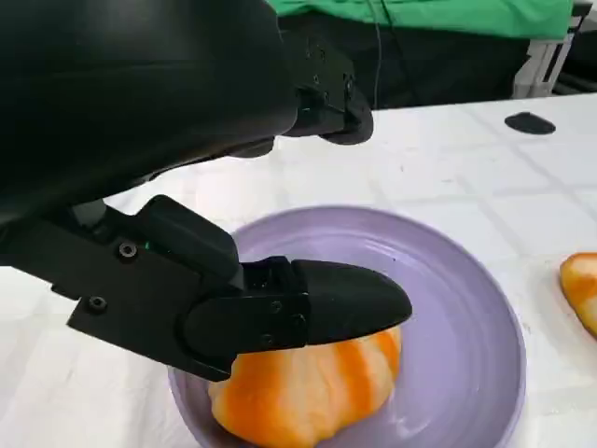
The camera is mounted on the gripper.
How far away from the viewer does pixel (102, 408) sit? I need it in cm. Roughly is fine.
20 cm.

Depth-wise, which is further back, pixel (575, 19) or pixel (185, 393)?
Pixel (575, 19).

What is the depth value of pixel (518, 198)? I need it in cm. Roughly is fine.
34 cm.

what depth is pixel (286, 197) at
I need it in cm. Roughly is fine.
35 cm.

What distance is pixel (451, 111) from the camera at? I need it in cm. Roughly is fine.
49 cm.

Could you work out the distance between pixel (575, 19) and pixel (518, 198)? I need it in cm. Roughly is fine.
49 cm.

